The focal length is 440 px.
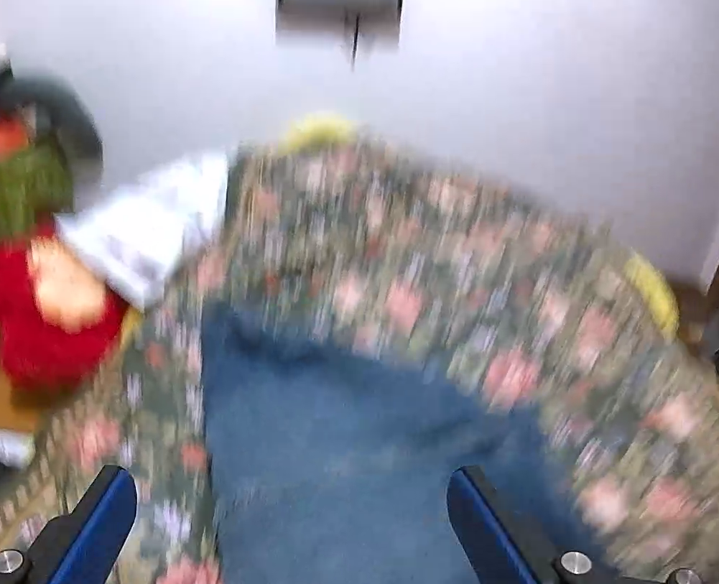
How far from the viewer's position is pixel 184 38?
4.302 feet

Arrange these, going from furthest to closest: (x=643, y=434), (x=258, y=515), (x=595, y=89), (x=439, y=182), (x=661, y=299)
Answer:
(x=595, y=89) > (x=439, y=182) > (x=661, y=299) > (x=643, y=434) > (x=258, y=515)

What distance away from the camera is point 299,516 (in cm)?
22.6

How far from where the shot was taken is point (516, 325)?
51.0 centimetres

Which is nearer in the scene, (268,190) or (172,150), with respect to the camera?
(268,190)

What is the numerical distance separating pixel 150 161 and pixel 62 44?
2.079 feet

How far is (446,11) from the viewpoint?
1.353 meters

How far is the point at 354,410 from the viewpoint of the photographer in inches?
11.87

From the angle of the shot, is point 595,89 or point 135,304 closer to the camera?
point 135,304

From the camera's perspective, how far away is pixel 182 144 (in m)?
1.526

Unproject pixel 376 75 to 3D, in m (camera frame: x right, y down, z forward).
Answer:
(0.087, -0.790, 1.476)

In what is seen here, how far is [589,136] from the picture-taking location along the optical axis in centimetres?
163.1

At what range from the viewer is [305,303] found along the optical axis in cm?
54.2

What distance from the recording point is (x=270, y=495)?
0.773 ft

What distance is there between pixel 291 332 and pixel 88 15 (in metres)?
1.648

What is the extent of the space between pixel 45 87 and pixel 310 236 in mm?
1263

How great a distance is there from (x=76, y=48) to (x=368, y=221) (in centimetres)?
142.0

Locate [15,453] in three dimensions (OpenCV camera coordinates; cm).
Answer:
(-40.8, 18.3, 38.1)

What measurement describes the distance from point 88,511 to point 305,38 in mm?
1618

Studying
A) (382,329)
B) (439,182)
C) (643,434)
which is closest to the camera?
(643,434)

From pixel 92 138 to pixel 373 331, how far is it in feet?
4.863

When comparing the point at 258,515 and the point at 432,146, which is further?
the point at 432,146

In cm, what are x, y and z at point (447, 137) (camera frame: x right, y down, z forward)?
(35.4, -60.2, 162.3)
